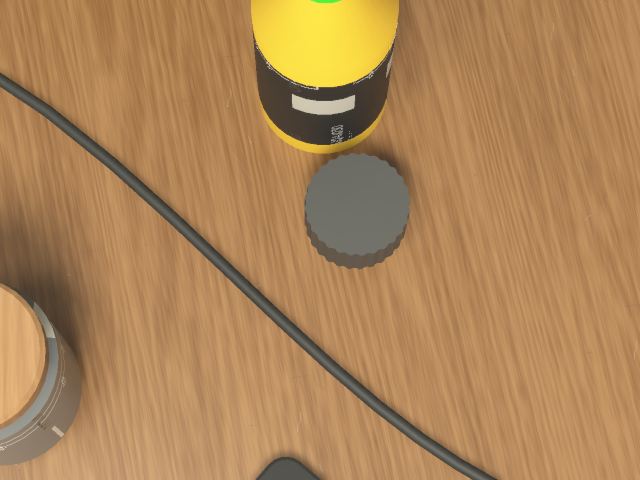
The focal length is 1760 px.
Input: Say the depth of point (x=300, y=165). (in metres) Digits only.
Output: 0.858
Input: Find the real distance, not the image one, between the cap seen at (x=356, y=210) and point (x=308, y=343). (in metres) Digits only.
Output: 0.067
Input: Note to self: check how much farther point (x=31, y=241) is from the camera than point (x=276, y=31). (in metres) Digits only.
Output: 0.113
Input: How far from point (x=557, y=221) is point (x=31, y=241)? (in metres) Digits only.
Output: 0.254
Input: Distance from point (x=63, y=345) to point (x=300, y=165)? (in metres) Digits only.
Output: 0.154
Input: depth of the cap seen at (x=356, y=210)
(in metres) Digits only.
Output: 0.823
Input: what depth is point (x=63, y=345) at
(in metres) Digits only.
Output: 0.780
